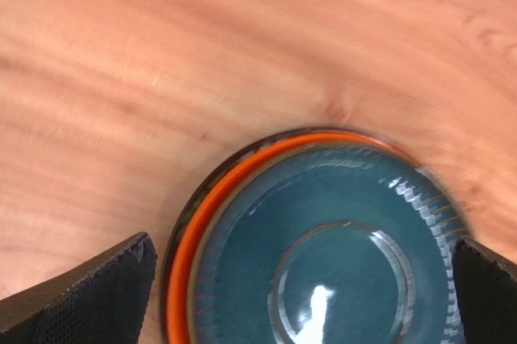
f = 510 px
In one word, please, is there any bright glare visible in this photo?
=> Yes
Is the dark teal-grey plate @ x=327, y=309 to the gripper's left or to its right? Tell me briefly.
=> That's right.
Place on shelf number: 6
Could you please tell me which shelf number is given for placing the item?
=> Shelf number 6
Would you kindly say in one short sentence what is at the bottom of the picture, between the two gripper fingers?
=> It looks like a stack of plates.
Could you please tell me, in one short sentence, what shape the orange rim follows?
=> The orange rim follows a round, circular shape.
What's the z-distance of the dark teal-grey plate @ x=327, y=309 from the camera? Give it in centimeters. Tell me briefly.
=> It's 22.5 centimetres away.
